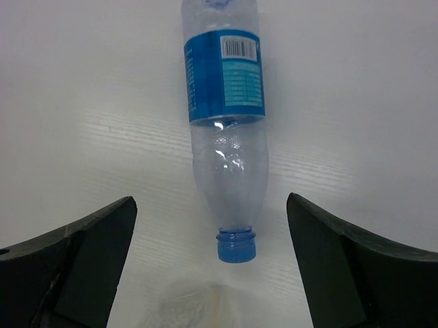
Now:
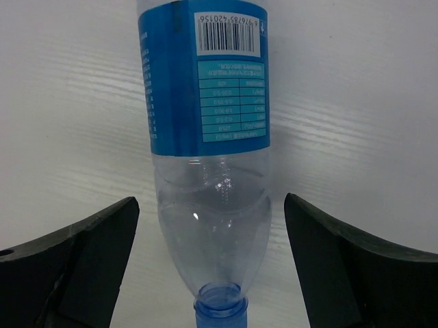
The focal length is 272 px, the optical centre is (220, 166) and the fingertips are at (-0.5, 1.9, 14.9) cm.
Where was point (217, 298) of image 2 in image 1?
[232, 228]
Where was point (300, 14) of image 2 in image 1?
[280, 44]
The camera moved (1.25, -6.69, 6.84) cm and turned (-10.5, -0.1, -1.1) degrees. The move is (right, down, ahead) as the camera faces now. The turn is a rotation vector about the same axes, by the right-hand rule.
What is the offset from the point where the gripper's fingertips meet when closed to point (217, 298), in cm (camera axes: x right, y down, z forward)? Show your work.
Same point in image 1: (232, 228)
Lens distortion: small
With the camera's turn undone = (232, 228) rotated by (10.5, 0.1, 1.1) degrees = (231, 177)
Disparity in y = 177 - 298 = -121 px
Pixels from centre = 177 - 166 = 11 px
Depth = (focal length · move down - pixels from centre · move ahead) / disparity = (272 · (-6.69) - 11 · 6.84) / (-121) = (-1819.68 - 75.24) / (-121) = -1894.92 / (-121) = 15.7 cm
Right of the camera = (x - centre x) · depth / focal length = (217 - 220) · 15.7 / 272 = -0.2 cm
Down from the camera = (y - centre y) · depth / focal length = (298 - 166) · 15.7 / 272 = 7.6 cm
Offset = (right, down, depth) - fingertips = (-0.2, 7.6, 15.7) - (-0.5, 1.9, 14.9) = (0.3, 5.7, 0.8) cm
Is that point where the fingertips would close? no
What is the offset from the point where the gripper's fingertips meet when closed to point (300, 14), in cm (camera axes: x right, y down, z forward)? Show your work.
Same point in image 1: (280, 44)
Lens distortion: small
With the camera's turn undone = (280, 44) rotated by (10.5, 0.1, 1.1) degrees = (290, -21)
Disparity in y = -21 - 14 = -35 px
Pixels from centre = -21 - 166 = -187 px
Depth = (focal length · move down - pixels from centre · move ahead) / disparity = (272 · (-6.69) - (-187) · 6.84) / (-35) = (-1819.68 - (-1279.08)) / (-35) = -540.6 / (-35) = 15.4 cm
Right of the camera = (x - centre x) · depth / focal length = (300 - 220) · 15.4 / 272 = 4.5 cm
Down from the camera = (y - centre y) · depth / focal length = (14 - 166) · 15.4 / 272 = -8.6 cm
Offset = (right, down, depth) - fingertips = (4.5, -8.6, 15.4) - (-0.5, 1.9, 14.9) = (5.0, -10.5, 0.5) cm
Is that point where the fingertips would close? no
